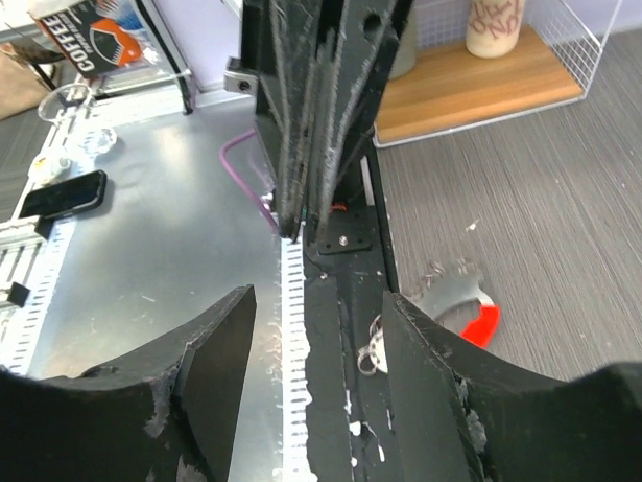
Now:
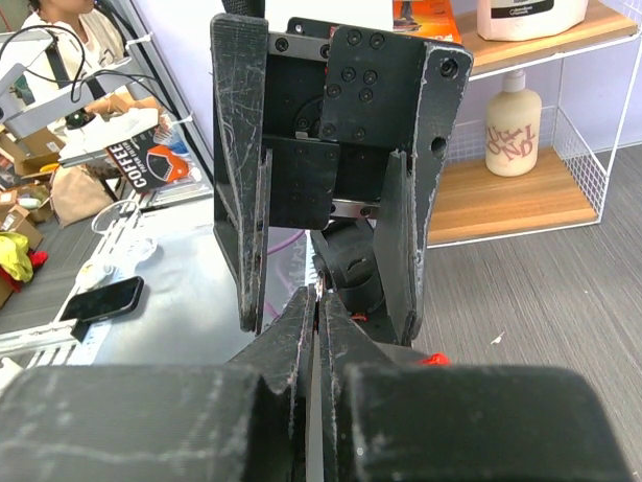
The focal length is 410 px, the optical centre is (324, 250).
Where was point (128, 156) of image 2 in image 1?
[68, 31]
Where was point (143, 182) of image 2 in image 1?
[90, 65]
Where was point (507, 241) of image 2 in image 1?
[486, 130]
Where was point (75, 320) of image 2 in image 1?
[37, 217]
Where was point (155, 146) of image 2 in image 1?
[99, 20]
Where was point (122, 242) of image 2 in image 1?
[75, 133]
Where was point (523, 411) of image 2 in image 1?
on the gripper
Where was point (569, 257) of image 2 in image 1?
[544, 147]
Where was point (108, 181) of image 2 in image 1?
[41, 66]
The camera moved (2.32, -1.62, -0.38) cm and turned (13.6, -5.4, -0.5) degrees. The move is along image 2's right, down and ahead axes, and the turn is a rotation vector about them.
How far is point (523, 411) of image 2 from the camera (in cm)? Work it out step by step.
Match in image 1: it moves with the camera, so can't triangulate
Estimated depth ≈ 3.2 cm
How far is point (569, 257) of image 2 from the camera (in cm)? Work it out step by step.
Match in image 1: (544, 147)
Lens distortion: small
With the camera's turn undone = (544, 147) rotated by (-13.6, 5.4, 0.5) degrees = (589, 246)
Parallax in x = 589 - 569 = 20 px
Pixels from centre = 589 - 324 = 265 px
Depth = (focal length · move right - pixels from centre · move ahead) / parallax = (410 · 2.32 - 265 · (-0.38)) / 20 = (951.2 - (-100.7)) / 20 = 1051.9 / 20 = 52.6 cm
